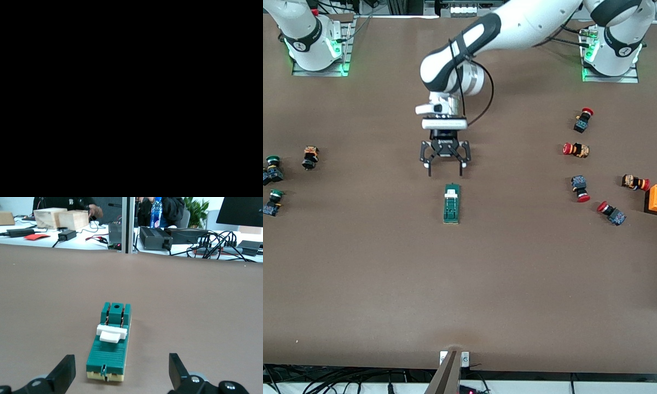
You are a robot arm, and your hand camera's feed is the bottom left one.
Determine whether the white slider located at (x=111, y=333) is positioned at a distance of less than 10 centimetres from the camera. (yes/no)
no
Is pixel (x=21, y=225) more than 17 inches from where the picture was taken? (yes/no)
yes
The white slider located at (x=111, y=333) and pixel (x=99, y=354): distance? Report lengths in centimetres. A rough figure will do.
3 centimetres
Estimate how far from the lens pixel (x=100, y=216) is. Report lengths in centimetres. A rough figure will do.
Roughly 159 centimetres from the viewpoint.
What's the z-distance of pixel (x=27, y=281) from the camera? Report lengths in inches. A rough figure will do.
That's 15 inches.
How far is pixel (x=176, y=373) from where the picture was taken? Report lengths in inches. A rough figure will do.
Looks like 5 inches.
